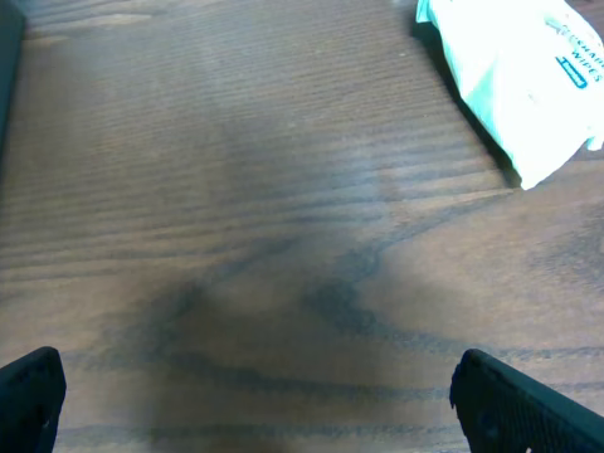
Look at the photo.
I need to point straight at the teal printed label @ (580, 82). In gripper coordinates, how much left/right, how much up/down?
Right: 14.1 cm; up: 5.2 cm
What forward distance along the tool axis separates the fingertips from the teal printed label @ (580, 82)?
11.4 cm
